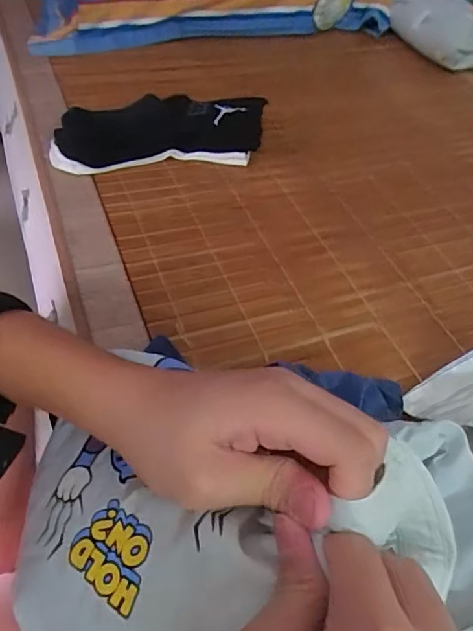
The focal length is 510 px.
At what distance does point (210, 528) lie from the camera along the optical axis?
24.1cm

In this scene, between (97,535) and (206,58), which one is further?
(206,58)

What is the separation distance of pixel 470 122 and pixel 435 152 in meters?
0.117

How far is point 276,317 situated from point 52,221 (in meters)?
0.232

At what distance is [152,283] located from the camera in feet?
1.639

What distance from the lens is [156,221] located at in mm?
560

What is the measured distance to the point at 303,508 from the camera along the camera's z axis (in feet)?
0.711

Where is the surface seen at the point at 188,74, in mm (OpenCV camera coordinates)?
(-78, -386, 799)

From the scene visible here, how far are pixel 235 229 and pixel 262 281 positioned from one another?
82mm

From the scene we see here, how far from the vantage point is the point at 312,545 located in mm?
219

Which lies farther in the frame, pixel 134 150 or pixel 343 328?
pixel 134 150

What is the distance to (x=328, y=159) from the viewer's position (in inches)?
27.51

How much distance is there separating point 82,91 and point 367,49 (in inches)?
22.52

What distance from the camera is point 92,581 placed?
0.255 metres

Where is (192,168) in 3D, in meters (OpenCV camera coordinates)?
(-0.056, -0.186, 0.637)

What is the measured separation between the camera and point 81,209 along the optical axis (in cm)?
54.6

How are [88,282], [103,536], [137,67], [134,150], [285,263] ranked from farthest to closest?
1. [137,67]
2. [134,150]
3. [285,263]
4. [88,282]
5. [103,536]

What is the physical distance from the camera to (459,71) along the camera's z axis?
3.067 ft

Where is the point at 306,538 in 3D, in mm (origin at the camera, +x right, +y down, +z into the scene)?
(29, 93, 222)

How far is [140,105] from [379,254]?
35.2cm

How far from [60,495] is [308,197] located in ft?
1.500

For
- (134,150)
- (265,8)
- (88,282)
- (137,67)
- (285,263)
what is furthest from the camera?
(265,8)

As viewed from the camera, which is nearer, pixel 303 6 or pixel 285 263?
pixel 285 263
